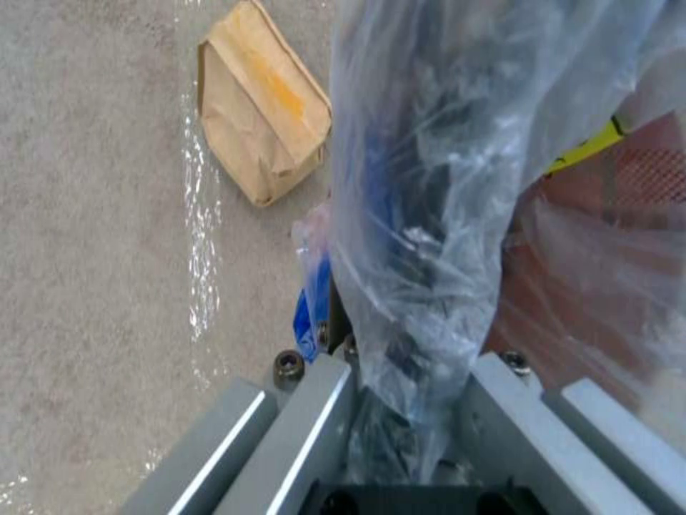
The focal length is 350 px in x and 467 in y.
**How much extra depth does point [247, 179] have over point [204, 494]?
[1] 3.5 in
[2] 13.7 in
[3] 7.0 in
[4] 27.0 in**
2

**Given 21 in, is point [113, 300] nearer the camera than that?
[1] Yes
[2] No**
1

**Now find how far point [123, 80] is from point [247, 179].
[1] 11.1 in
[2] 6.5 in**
2

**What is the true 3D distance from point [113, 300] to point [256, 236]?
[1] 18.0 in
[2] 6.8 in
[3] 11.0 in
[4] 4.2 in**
2

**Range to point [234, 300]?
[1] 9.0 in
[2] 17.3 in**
2

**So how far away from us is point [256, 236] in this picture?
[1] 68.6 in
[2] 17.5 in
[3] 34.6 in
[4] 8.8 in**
2

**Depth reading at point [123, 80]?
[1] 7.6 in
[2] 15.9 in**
2

